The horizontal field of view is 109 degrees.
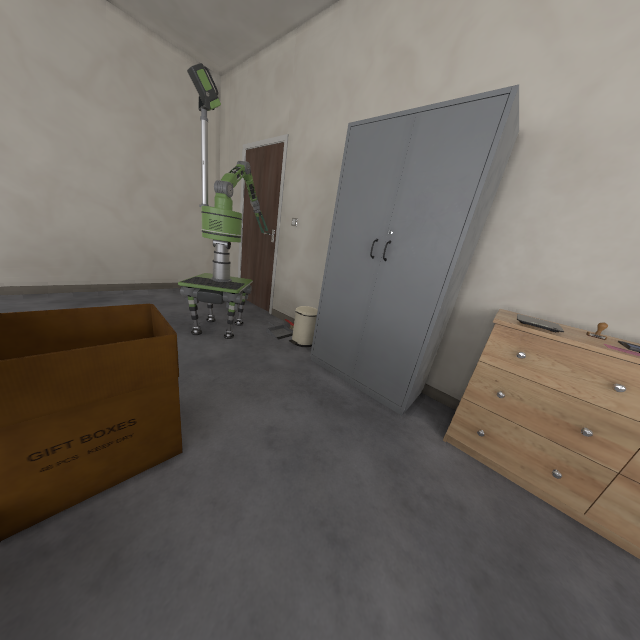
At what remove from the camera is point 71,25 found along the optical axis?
210.0 centimetres

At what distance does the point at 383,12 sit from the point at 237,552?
3.254 meters

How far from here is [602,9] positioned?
104.3cm

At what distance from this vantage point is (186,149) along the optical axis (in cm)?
302.2

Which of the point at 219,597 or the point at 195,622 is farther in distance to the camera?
the point at 219,597

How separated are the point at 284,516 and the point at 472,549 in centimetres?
75.6

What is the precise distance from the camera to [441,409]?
1.695 meters

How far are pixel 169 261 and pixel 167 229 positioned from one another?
1.456ft

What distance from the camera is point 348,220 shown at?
1.593m

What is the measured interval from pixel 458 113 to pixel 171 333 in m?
1.675

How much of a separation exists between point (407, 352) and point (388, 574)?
39.73 inches

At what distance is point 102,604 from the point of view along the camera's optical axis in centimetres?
62.6

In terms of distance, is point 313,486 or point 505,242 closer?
point 313,486

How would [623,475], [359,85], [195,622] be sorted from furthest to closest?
[359,85], [623,475], [195,622]

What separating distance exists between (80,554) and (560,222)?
8.164 feet

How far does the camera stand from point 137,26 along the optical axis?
2382mm

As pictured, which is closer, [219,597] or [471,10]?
[219,597]

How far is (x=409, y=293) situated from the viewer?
139.0 cm

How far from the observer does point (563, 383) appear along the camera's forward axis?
0.998m

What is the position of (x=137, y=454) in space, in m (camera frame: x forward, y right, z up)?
(0.917, -0.747, -0.551)

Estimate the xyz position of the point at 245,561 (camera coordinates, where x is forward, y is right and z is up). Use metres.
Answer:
(0.753, -0.250, -0.811)

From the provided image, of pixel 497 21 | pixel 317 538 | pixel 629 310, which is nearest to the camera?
pixel 317 538

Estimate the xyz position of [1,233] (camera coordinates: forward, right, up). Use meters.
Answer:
(2.193, -3.117, 0.847)
